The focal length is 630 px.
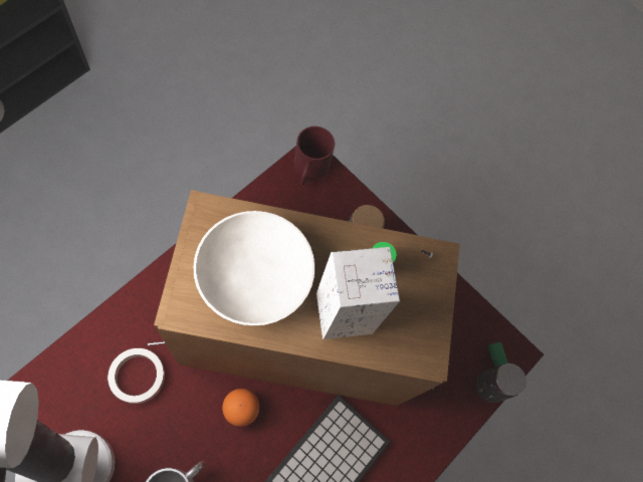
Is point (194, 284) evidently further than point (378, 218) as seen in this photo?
No

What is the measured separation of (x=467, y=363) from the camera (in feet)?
4.147

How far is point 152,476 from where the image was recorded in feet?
3.388

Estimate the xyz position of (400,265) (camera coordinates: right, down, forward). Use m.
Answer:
(0.123, 0.038, 0.984)

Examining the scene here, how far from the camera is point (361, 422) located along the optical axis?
1.188 metres

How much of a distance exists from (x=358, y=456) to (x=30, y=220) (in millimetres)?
1569

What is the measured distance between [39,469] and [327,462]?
0.507 m

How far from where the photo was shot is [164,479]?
1127 mm

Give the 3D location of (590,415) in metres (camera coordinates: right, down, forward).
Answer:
(0.921, 0.598, 2.167)

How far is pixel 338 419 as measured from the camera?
1.183 metres

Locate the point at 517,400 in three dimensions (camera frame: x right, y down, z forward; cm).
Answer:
(67.1, 54.4, 215.9)

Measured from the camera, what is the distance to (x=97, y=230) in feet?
7.261

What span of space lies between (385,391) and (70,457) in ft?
1.658

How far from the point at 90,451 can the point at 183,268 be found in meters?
0.330

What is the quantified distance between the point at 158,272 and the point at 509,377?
2.306ft

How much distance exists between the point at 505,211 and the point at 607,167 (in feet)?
1.612

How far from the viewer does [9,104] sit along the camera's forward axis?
232.9 cm

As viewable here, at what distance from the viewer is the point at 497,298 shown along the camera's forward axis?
2282 mm

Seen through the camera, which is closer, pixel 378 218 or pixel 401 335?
pixel 401 335

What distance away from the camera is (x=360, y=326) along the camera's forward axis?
87.9 cm
